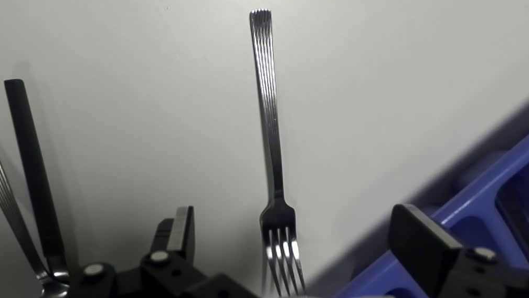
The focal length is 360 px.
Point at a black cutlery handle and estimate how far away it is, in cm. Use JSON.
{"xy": [14, 87], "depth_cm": 21.2}
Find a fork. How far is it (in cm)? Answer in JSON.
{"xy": [276, 219], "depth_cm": 26.2}
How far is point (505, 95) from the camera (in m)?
0.28
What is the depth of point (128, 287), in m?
0.11
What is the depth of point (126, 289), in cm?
11.0
